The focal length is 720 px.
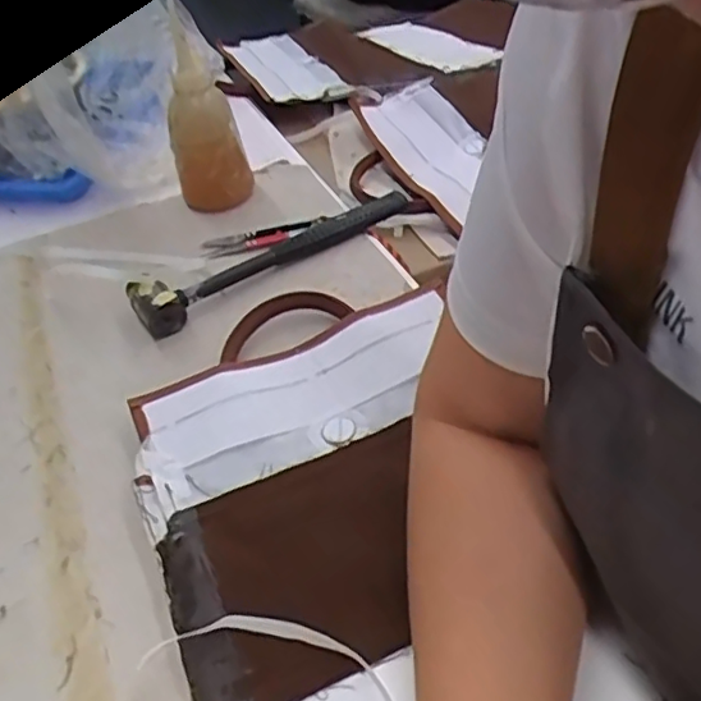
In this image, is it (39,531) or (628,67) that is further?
(39,531)

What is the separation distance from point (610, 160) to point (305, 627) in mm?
257

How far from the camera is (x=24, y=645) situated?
0.372 metres

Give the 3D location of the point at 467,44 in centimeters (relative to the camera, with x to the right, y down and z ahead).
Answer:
(15.2, -39.9, 93.7)

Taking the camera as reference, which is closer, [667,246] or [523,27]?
[667,246]

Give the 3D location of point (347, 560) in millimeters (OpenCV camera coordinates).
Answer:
(-2, 110, 376)

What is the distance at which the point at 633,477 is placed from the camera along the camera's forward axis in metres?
0.237

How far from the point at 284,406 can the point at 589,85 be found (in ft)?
0.957

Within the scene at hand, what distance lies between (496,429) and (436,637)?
0.096 m

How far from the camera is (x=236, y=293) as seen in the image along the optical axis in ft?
1.835

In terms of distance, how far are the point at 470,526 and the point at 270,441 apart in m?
0.159

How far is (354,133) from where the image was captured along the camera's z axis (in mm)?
758

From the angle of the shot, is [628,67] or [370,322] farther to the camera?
[370,322]

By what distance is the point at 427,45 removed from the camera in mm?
942

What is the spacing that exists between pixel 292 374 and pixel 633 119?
0.307 meters

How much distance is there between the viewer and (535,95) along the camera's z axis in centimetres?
25.1

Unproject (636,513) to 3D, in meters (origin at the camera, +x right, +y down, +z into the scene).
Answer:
(0.095, 0.054, 0.239)

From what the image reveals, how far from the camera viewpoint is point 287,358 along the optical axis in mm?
494

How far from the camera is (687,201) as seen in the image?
211mm

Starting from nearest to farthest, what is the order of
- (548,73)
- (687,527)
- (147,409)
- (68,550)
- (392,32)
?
(687,527) → (548,73) → (68,550) → (147,409) → (392,32)

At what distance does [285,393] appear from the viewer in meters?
0.474

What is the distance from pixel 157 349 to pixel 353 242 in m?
0.179

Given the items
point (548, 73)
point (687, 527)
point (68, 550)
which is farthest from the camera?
point (68, 550)
